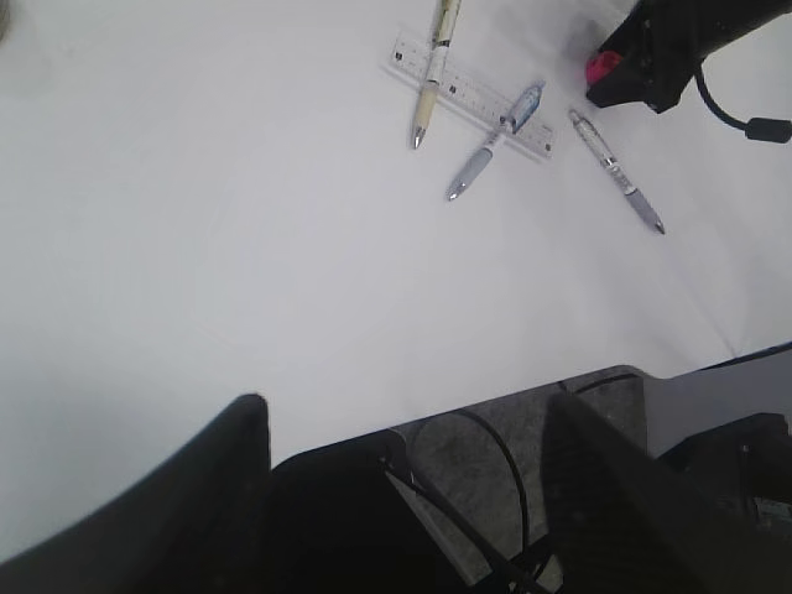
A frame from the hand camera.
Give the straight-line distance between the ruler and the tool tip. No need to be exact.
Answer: 42 cm
